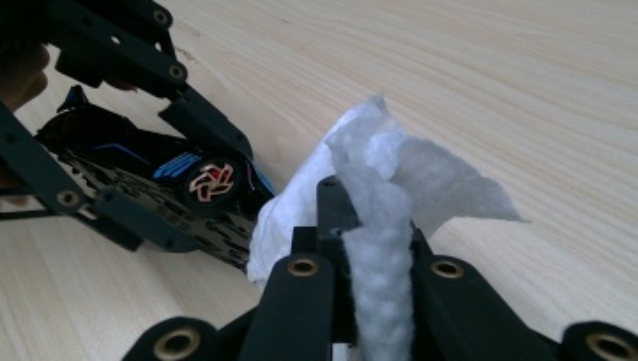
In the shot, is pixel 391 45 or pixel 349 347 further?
pixel 391 45

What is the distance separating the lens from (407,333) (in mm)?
68

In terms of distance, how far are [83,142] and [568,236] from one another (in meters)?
0.21

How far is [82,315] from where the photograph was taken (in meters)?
0.18

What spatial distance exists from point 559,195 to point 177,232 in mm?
170

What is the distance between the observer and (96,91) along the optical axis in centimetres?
30.2

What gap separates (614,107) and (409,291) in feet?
0.68

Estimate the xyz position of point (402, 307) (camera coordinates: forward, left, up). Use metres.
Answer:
(0.069, -0.015, -0.023)

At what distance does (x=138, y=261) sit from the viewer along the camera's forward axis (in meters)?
0.20

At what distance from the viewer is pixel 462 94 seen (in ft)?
0.77

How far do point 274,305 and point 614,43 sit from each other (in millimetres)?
283

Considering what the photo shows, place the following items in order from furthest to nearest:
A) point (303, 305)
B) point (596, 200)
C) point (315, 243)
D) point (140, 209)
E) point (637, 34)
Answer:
point (637, 34)
point (596, 200)
point (140, 209)
point (315, 243)
point (303, 305)

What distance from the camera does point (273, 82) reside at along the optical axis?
0.27 metres

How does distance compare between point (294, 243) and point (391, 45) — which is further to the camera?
point (391, 45)

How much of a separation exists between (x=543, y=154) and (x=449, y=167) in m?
0.13

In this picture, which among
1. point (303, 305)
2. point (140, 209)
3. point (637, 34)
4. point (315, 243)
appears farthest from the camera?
point (637, 34)

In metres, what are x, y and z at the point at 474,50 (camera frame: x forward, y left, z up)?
(0.258, -0.105, 0.088)

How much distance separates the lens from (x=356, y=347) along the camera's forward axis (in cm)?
7.5

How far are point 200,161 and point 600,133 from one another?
0.652ft

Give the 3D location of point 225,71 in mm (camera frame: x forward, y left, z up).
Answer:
(291, 72, 83)

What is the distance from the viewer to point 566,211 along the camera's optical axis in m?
0.17

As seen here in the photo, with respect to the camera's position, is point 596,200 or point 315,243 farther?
point 596,200

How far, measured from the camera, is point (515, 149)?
201 millimetres
